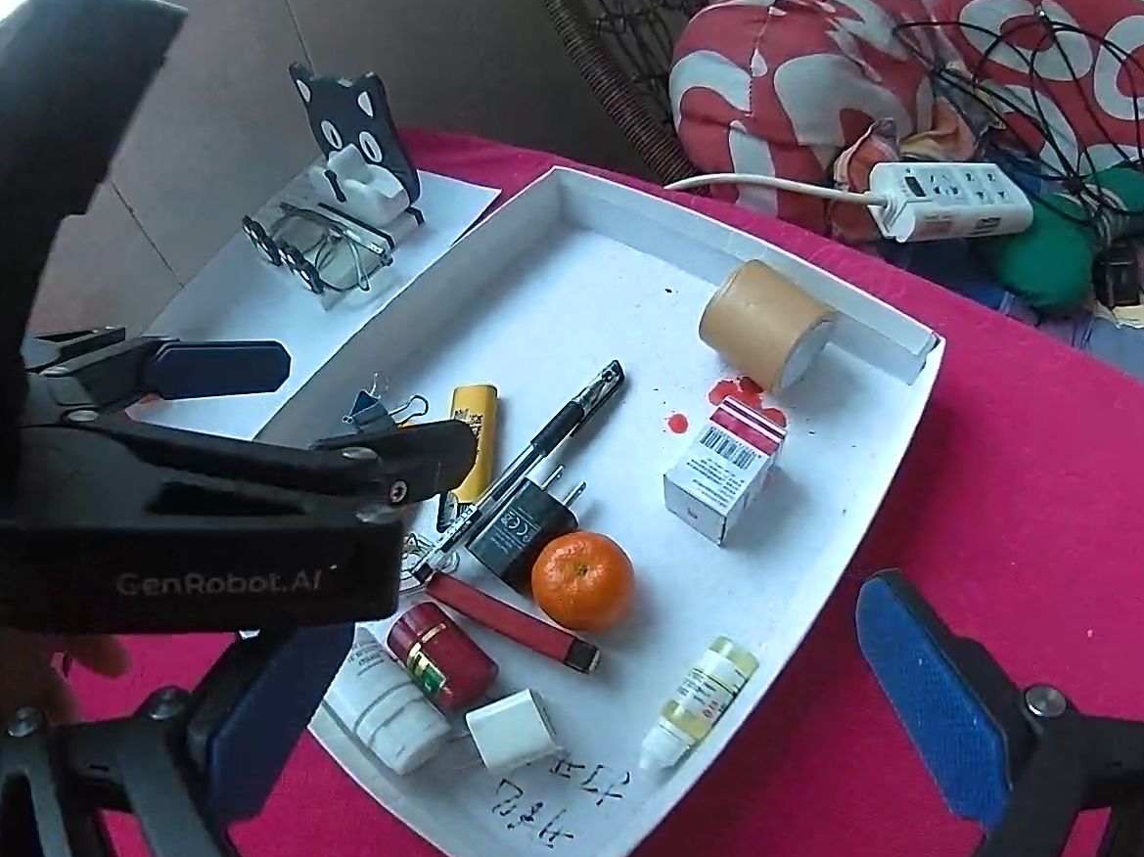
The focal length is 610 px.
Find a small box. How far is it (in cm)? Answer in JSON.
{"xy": [727, 461], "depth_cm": 24.3}
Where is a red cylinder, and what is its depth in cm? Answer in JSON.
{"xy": [428, 642], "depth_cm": 21.8}
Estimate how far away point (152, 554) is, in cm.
6.6
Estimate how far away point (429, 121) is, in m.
0.543
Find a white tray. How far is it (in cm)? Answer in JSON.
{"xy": [586, 271], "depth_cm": 35.6}
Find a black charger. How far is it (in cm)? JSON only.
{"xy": [531, 518], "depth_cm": 25.1}
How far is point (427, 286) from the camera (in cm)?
32.1
